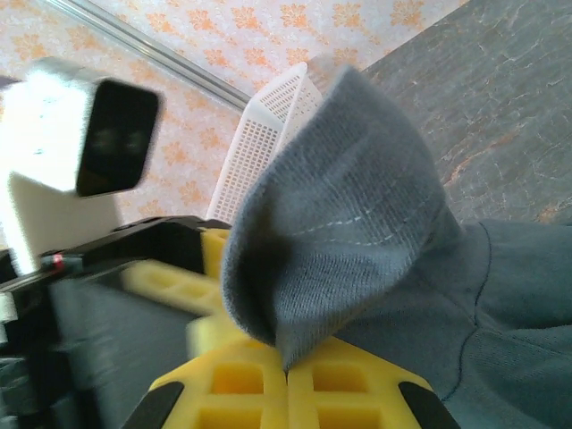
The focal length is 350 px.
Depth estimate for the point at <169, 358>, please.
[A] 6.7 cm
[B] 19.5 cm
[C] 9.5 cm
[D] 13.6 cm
C

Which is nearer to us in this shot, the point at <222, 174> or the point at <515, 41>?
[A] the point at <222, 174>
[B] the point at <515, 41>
B

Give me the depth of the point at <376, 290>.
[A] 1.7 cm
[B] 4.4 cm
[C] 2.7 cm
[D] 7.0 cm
D

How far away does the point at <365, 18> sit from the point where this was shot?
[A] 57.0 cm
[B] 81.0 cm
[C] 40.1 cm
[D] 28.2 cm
A

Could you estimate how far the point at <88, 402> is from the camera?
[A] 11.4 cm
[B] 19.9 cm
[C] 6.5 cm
A

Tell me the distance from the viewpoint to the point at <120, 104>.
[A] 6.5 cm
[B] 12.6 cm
B

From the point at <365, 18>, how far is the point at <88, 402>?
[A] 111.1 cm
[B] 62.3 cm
B

